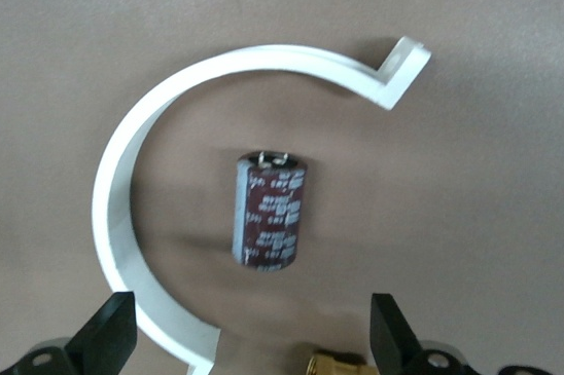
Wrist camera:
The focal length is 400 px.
Operator: To tow the white curved clip over to the electrolytic capacitor, which way should the robot drag it, left or right?
Robot: right
Operator: Sweeping across the image from its right edge, which of the electrolytic capacitor or the white curved clip would the gripper draw level with first?
Robot: the electrolytic capacitor
